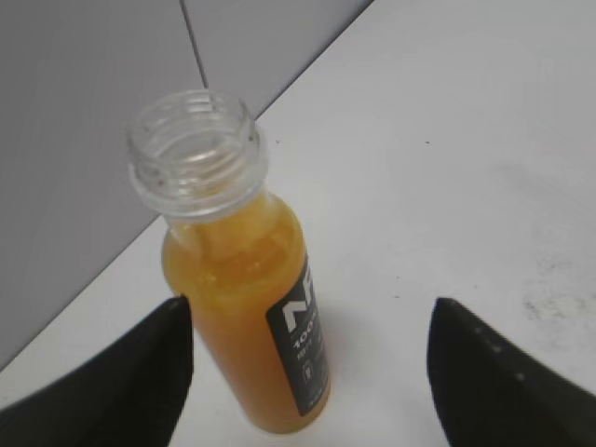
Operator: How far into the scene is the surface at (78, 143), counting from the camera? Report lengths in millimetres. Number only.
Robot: 280
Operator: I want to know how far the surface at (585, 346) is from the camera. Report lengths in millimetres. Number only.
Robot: 246
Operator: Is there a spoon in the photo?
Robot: No, there is no spoon in view.
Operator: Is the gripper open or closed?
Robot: The gripper is open, with a gap between its two dark fingers.
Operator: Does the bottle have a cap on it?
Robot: No, the bottle has no cap on and its clear neck is uncovered.
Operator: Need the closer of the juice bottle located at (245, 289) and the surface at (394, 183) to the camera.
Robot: juice bottle located at (245, 289)
